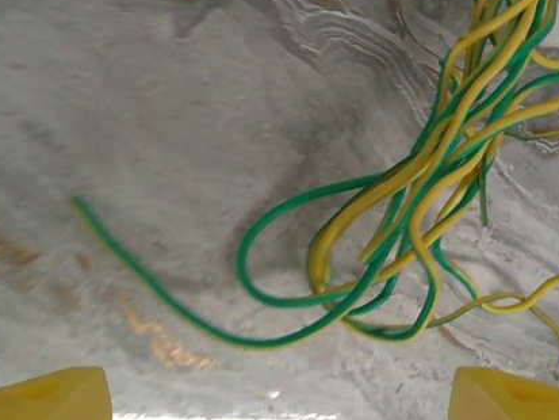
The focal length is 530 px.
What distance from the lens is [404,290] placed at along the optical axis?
17.1 centimetres

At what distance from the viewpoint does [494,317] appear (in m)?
0.19

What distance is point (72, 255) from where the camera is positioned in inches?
5.15

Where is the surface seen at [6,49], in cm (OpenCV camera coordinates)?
(-6.3, -3.7, 12.0)

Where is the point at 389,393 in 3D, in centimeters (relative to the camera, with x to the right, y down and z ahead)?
(3.5, 5.9, 17.3)

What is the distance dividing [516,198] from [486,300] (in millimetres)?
37

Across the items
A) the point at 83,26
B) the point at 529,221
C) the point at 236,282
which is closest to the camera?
the point at 83,26

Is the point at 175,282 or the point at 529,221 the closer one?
the point at 175,282

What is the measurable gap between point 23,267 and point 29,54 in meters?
0.05

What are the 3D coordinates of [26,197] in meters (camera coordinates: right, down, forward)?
(-0.060, -0.003, 0.125)

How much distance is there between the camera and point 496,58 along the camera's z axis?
0.13m

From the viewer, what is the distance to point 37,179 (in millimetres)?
126

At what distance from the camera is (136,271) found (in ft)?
0.45

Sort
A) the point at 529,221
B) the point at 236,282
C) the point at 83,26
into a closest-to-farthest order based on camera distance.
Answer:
1. the point at 83,26
2. the point at 236,282
3. the point at 529,221

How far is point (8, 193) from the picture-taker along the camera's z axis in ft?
0.41

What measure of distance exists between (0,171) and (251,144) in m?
0.06

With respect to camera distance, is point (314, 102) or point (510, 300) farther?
point (510, 300)

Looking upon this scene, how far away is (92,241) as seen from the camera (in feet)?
0.43

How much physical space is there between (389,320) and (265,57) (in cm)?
8.9

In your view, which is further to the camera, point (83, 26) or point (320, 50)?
point (320, 50)

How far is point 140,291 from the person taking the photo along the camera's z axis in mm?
138

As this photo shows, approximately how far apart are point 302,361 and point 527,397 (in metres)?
0.09

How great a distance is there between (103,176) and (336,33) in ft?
0.25
